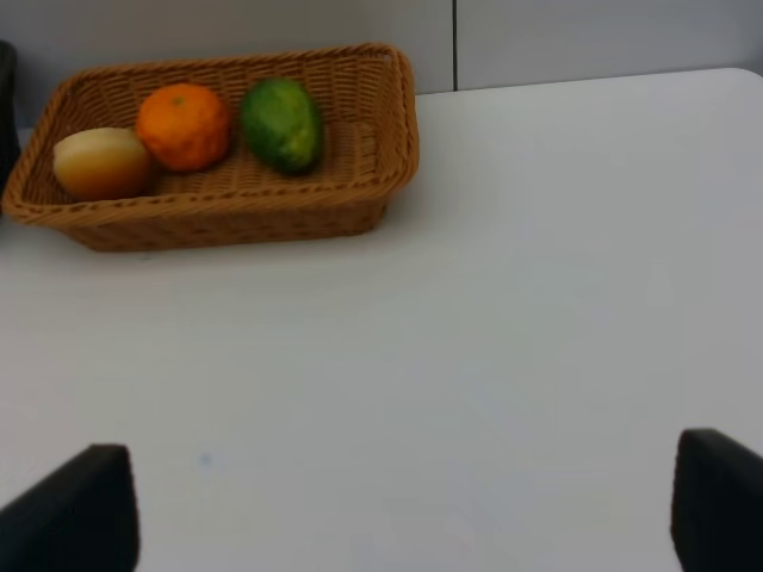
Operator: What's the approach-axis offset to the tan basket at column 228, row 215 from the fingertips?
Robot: 0.375 meters
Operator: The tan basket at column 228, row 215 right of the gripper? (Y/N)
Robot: N
